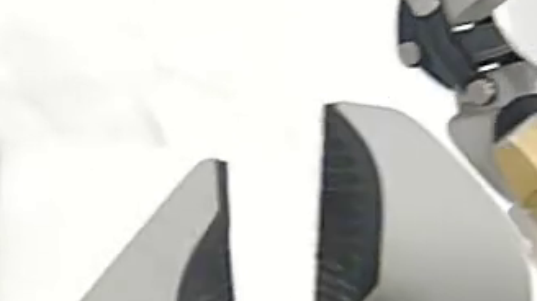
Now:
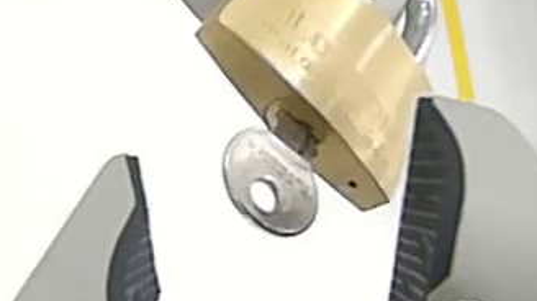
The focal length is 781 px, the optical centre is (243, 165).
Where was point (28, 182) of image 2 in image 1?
out of view
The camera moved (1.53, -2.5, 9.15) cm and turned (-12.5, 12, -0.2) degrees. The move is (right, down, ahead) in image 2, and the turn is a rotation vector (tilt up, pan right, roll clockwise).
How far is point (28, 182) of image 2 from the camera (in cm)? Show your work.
In image 1: out of view, so can't triangulate
Depth ≈ 31.9 cm
